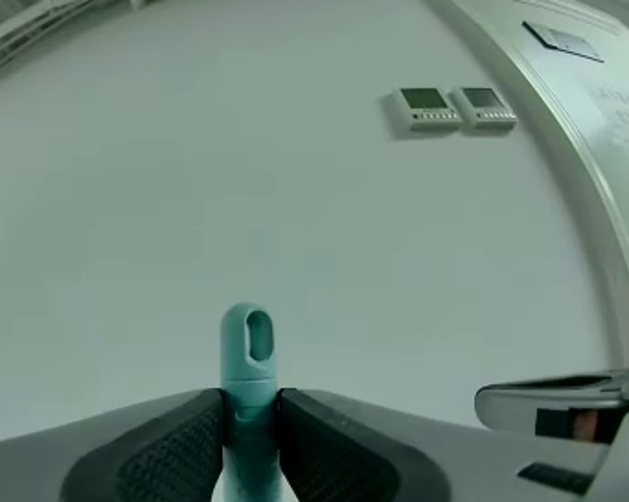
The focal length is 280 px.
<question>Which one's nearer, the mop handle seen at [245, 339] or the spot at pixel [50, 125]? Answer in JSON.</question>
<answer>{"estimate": "mop handle seen at [245, 339]"}</answer>
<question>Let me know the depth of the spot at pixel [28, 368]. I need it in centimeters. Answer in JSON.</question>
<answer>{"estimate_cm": 25.1}</answer>
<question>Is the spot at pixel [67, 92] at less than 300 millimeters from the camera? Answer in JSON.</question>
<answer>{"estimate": false}</answer>
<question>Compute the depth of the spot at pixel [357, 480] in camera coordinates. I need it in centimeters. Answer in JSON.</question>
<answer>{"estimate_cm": 6.7}</answer>
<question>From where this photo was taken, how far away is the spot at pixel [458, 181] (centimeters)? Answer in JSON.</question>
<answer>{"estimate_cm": 37.8}</answer>
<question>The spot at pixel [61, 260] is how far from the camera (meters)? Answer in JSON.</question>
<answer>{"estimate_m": 0.315}</answer>
